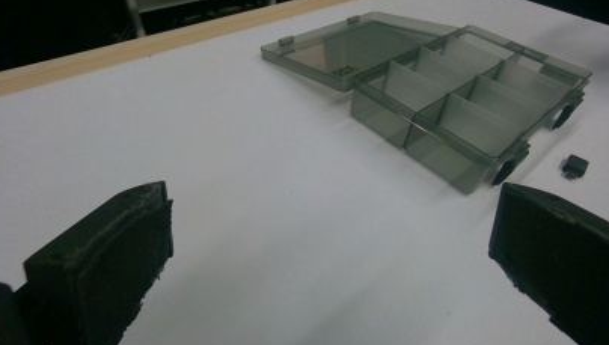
The range from the camera to the box at x=465, y=104 is 26.5 cm.
Comparing how far the spot at x=563, y=86 and the spot at x=335, y=288 are from the camera, the farther is the spot at x=563, y=86.
The box at x=465, y=104 and the spot at x=326, y=213 are 14.5 cm apart.
The spot at x=335, y=288 and the spot at x=64, y=196 are 20.2 cm apart.
Along the camera's viewing axis, the spot at x=47, y=170 is 24.7 cm out.
Measured from the camera, the spot at x=296, y=253 is 21.0 cm away.
